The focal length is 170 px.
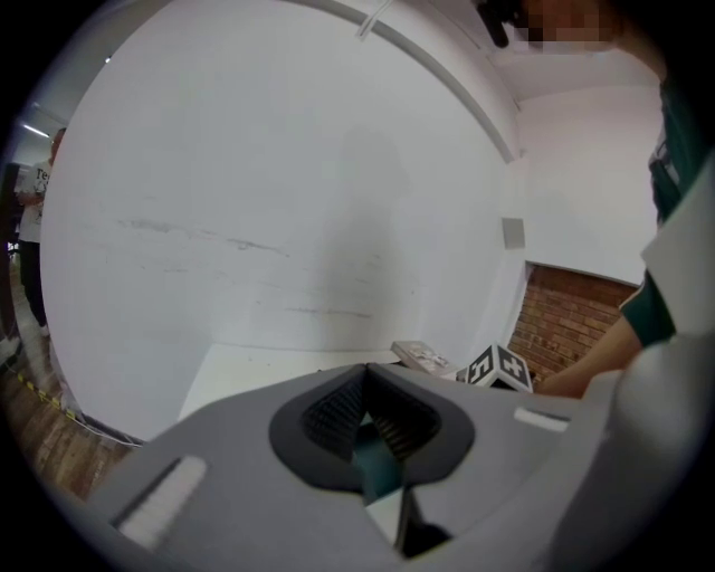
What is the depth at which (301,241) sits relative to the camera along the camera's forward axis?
1.398ft

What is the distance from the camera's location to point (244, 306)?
1.290ft

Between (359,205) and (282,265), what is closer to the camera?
(282,265)

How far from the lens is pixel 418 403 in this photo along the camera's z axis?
59 mm

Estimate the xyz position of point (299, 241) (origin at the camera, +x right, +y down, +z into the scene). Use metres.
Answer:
(-0.157, -0.114, 0.425)

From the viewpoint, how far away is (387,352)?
62.9 cm

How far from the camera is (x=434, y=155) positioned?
0.548 metres

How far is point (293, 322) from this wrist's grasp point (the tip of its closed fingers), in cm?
40.7

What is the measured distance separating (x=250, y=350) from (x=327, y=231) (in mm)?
397

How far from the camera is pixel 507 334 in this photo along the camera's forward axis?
0.961m

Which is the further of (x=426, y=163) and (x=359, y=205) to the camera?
(x=426, y=163)

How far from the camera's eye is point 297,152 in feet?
1.195

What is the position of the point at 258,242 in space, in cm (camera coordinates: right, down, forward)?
(-25.2, -10.6, 38.0)

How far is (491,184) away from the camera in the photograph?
767mm

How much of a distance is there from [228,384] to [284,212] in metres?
0.421

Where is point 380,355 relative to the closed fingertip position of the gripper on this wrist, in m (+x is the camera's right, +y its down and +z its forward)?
(0.071, 0.211, 0.486)

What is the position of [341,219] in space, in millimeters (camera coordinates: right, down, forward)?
(-51, -186, 459)

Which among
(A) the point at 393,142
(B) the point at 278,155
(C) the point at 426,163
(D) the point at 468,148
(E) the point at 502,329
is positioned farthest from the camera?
(E) the point at 502,329

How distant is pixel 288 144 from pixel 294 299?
0.424 m

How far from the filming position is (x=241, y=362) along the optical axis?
0.349 meters

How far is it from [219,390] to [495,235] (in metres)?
1.400

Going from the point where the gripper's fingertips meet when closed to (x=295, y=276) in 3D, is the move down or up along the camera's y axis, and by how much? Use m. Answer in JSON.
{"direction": "up", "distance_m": 0.076}

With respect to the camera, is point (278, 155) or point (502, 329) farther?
point (502, 329)

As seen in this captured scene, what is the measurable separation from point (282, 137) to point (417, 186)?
464 millimetres

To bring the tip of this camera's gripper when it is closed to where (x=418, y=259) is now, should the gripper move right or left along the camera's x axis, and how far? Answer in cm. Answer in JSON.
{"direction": "right", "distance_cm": 21.6}

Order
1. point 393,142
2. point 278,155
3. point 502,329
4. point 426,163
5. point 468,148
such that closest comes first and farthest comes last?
point 278,155, point 393,142, point 426,163, point 468,148, point 502,329

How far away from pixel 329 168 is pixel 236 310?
1.507 ft
